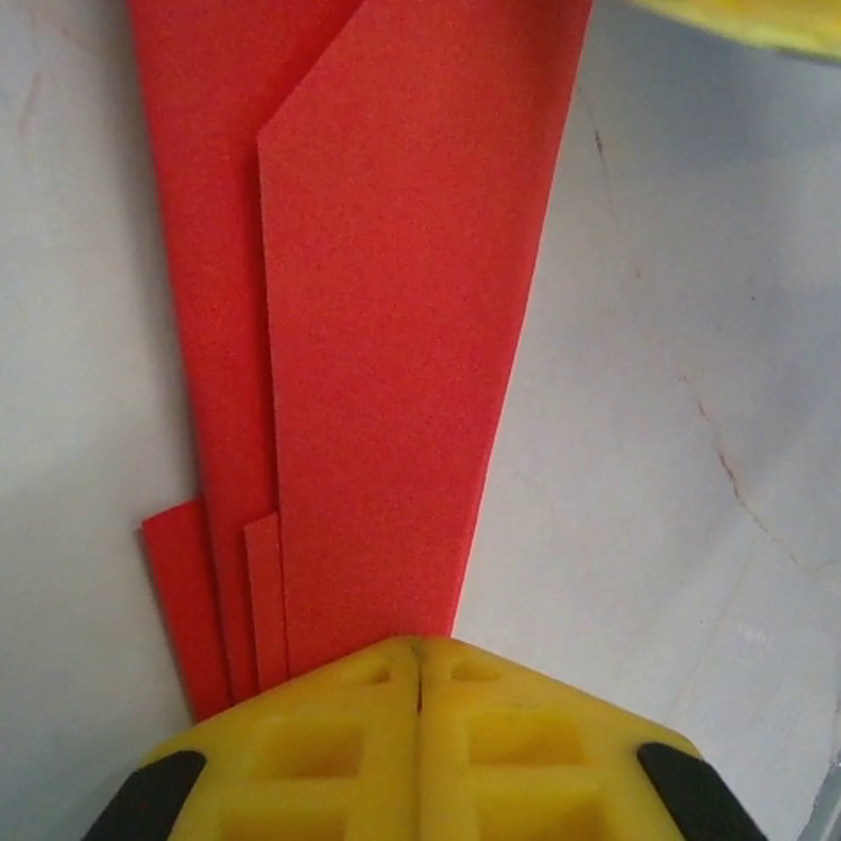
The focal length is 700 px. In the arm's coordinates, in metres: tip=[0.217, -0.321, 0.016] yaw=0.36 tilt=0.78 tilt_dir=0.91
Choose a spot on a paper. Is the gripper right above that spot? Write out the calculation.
Paper: at (391, 311)
Spot straight below the gripper: (406, 667)
Gap right in the picture: about -0.005 m
Gap up in the picture: about 0.048 m
Picture right, in the arm's axes = (cos(yaw), sin(yaw)) = (cos(0.36), sin(0.36)) = (0.936, 0.352)
Picture up, in the arm's axes = (-sin(yaw), cos(yaw)) = (-0.352, 0.936)
Move = gap right * picture right + gap up * picture up = -0.005 * (0.936, 0.352) + 0.048 * (-0.352, 0.936) = (-0.022, 0.043) m
Goal = tip + move = (0.217, -0.321) + (-0.022, 0.043) = (0.195, -0.278) m
Length of the move = sqrt((-0.022)^2 + 0.043^2) = 0.048 m
Lined up (within 0.02 m)? 0.048 >= 0.02, so no
